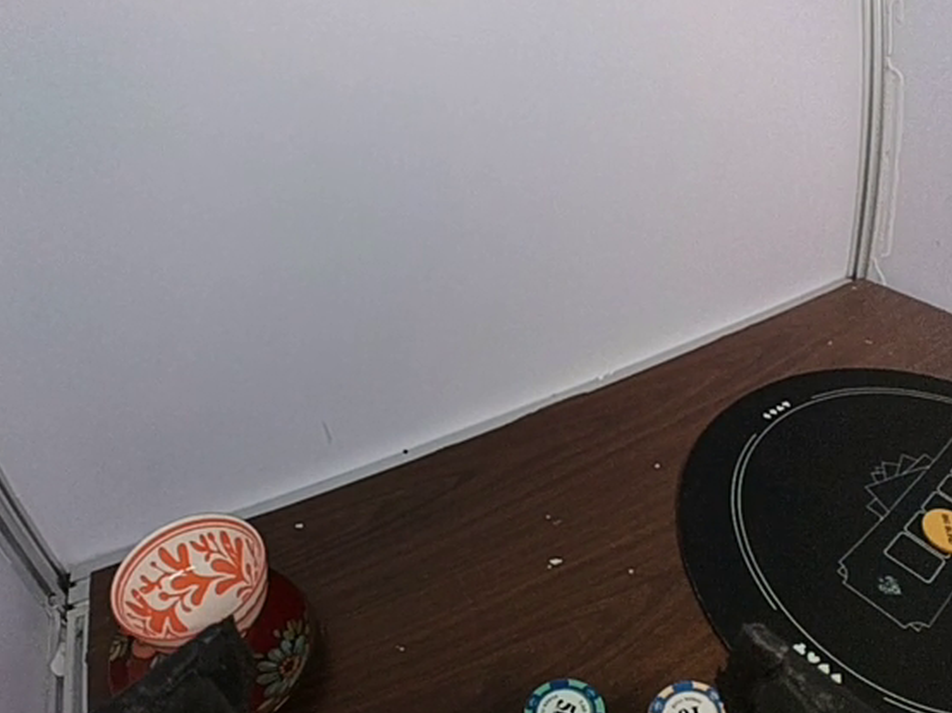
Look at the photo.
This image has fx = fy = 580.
Prompt: L/R offset to the bowl seen at (198, 572) from the tips?
Response: left 0.208 m

Prompt: tcp to the bowl seen at (198, 572) along the approach axis, how far
Response: 0.210 m

